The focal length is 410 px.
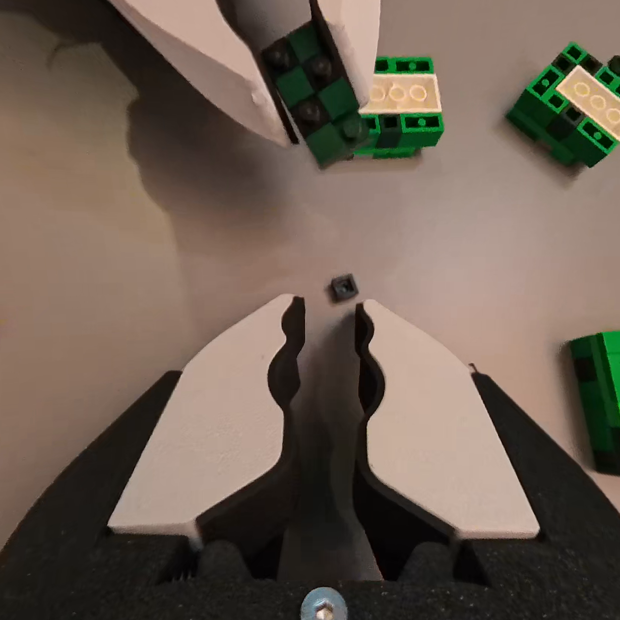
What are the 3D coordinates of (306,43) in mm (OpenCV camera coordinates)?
(-1, -67, 108)

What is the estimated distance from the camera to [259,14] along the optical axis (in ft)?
0.599

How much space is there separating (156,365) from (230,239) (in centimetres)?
5.3

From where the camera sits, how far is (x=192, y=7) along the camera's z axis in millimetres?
103

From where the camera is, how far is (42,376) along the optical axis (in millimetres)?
140

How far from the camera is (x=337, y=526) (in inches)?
5.13

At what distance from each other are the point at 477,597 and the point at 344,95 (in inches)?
4.27

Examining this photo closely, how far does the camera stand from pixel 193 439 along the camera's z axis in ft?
0.251

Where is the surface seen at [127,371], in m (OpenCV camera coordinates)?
(-0.062, 0.022, 0.141)

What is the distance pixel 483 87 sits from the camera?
0.178m

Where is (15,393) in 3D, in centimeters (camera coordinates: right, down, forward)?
(-9.7, 2.8, 13.8)

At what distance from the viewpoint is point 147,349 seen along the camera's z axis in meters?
0.144

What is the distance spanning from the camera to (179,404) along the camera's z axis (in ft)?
0.280

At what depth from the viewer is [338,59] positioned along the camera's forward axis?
10.7 cm
